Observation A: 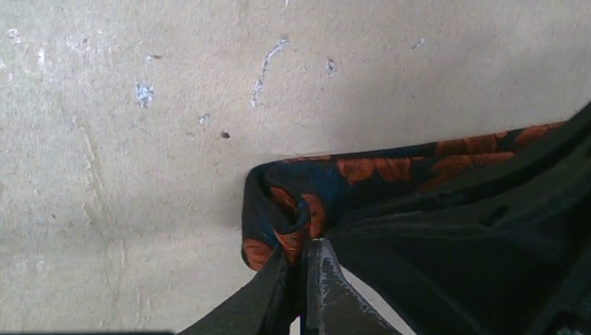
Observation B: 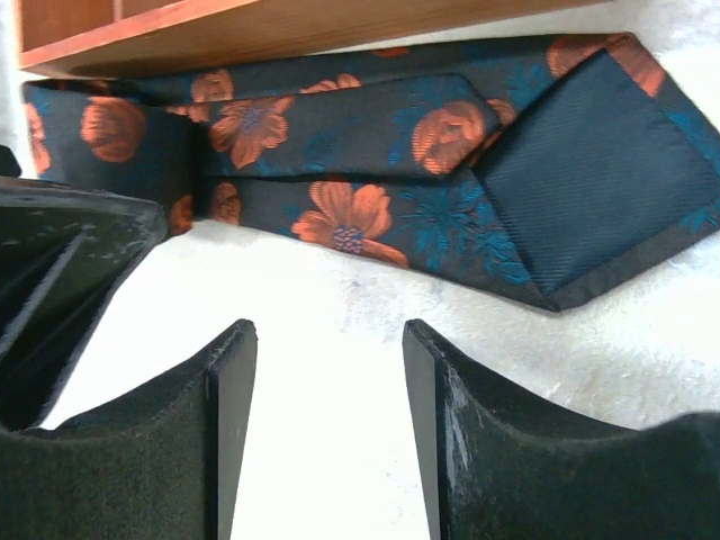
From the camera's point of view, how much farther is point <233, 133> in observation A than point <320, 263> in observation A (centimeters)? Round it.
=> 6cm, approximately.
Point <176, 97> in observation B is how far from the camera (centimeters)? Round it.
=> Around 22cm.
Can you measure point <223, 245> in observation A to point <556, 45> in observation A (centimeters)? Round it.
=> I get 17cm.
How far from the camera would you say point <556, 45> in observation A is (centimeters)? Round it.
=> 20cm from the camera.
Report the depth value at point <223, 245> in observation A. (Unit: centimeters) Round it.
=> About 19cm.
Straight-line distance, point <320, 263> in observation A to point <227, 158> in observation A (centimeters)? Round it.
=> Around 8cm, point to point.
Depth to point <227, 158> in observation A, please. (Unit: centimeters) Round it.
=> It's 18cm away.
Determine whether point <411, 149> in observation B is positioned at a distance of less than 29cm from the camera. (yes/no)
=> yes
